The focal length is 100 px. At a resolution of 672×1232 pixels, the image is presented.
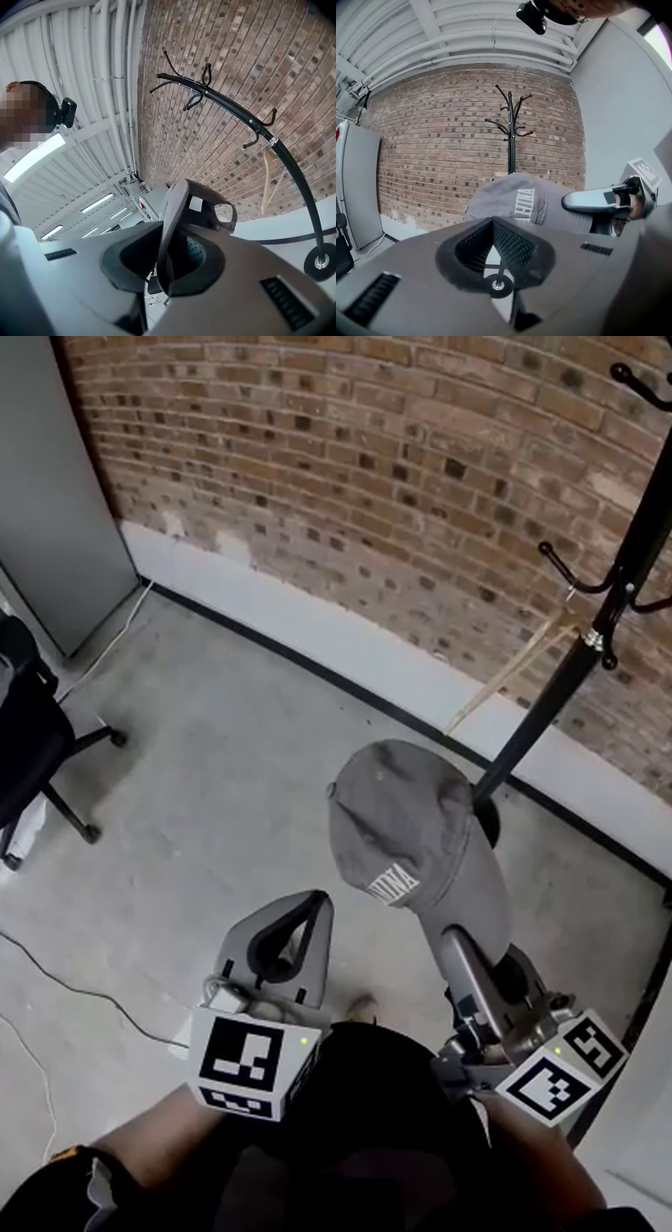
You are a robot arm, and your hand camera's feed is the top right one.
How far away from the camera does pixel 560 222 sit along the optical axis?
5.09 inches

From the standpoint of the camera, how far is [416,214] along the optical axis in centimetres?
83.8

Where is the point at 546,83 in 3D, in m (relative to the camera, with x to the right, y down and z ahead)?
(0.598, -1.125, 1.062)

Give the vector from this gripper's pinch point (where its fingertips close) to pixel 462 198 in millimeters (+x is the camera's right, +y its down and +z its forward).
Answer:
(-406, 254, 800)

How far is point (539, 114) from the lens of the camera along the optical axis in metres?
1.027

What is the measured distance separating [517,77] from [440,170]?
4.823 ft

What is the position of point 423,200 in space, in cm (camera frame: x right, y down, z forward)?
(-87.4, 36.4, 85.7)

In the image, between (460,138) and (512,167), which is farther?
(460,138)

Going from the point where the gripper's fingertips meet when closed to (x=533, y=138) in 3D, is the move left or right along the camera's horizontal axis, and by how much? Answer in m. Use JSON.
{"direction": "right", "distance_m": 0.313}

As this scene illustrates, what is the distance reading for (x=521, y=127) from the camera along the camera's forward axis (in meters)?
0.886

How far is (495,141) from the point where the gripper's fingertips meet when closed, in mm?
910

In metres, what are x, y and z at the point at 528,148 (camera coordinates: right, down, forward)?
(0.245, -0.203, 0.998)

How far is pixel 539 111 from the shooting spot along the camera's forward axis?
1.028 metres

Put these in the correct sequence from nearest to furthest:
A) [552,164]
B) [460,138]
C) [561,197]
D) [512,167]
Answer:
[561,197]
[512,167]
[460,138]
[552,164]

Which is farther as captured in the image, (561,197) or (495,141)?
(495,141)

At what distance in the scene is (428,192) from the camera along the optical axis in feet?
2.847

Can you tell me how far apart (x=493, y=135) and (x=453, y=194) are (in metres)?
0.718

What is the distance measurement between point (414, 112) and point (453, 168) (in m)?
0.945

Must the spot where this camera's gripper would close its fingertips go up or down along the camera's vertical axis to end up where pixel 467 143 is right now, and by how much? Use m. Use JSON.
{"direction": "up", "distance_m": 0.294}

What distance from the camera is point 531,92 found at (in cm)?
103.0

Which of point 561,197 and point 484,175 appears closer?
point 561,197

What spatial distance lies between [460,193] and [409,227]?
0.920 m

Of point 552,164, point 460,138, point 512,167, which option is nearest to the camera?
point 512,167

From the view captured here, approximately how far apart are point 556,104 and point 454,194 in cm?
156.8

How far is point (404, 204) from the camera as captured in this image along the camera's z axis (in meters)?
0.819

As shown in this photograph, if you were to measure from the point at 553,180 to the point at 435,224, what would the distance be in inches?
54.66

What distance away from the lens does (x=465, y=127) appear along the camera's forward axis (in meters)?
0.931
